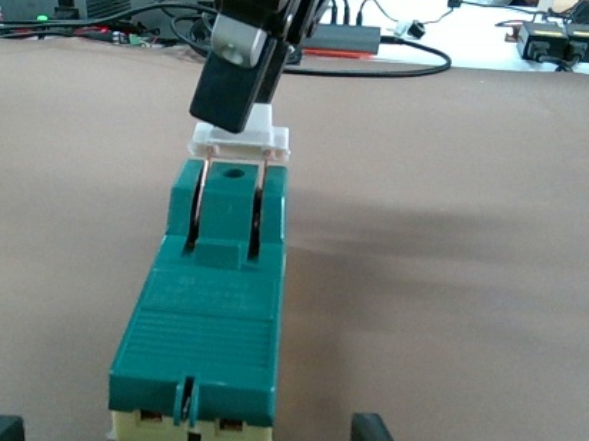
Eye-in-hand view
What's the depth to the spot at column 330, row 224?
Options: 7.5 inches | 11.0 inches
-> 11.0 inches
Please give distance of the spot at column 429, row 344 from the spot at column 10, row 244.
Options: 7.2 inches | 4.1 inches
-> 7.2 inches
I'd like to know which is nearer the camera: the spot at column 439, row 234 or the spot at column 17, row 77.
Options: the spot at column 439, row 234 | the spot at column 17, row 77
-> the spot at column 439, row 234
